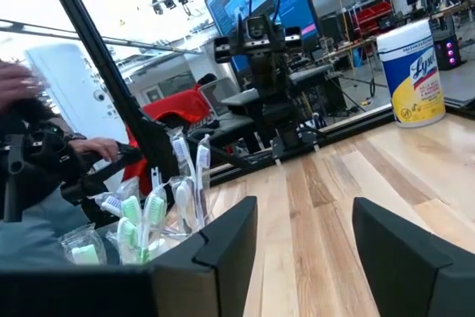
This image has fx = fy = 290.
Would you need to slide right to line up with the toothbrush @ (132, 212)?
Answer: no
Robot, how far forward along the approach axis is the toothbrush @ (132, 212) from your fingertips (millimeters)?
Answer: roughly 163 millimeters
Determine, in the wrist camera frame, whether the TCP must shift up or down to point straight at the toothbrush @ (132, 212).
Answer: down
